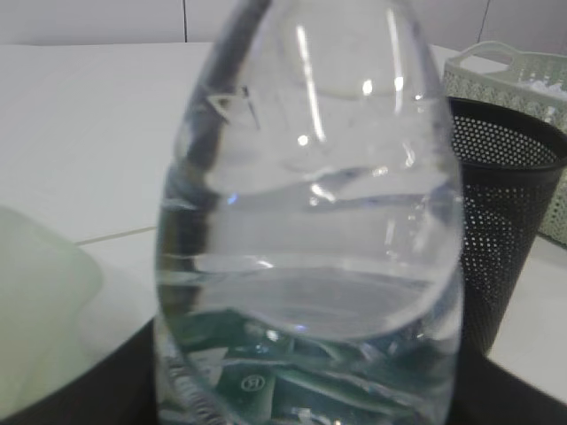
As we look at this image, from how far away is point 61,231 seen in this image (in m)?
0.27

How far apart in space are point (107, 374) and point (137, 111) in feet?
1.40

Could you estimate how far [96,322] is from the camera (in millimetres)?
207

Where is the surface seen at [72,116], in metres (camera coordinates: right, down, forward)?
(-0.210, -0.081, 0.436)

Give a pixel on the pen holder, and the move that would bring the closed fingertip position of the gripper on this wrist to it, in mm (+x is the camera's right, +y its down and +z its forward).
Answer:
(504, 221), offset (81, -23, 45)

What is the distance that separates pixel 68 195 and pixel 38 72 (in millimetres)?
342

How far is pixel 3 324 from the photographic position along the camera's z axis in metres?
0.18

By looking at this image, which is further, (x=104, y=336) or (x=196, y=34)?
(x=196, y=34)

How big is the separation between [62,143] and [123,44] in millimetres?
420

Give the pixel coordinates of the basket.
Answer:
[523, 80]

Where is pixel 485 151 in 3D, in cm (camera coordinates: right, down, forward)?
(10.3, -2.3, 22.4)

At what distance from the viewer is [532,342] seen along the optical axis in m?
0.22

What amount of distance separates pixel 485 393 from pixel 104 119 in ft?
1.44

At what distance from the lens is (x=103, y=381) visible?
7.4 cm

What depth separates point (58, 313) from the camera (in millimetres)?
207

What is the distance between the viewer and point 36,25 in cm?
69.1

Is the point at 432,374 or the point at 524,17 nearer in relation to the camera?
the point at 432,374

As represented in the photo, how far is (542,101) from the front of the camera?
0.28 meters

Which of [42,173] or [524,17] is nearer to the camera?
[42,173]
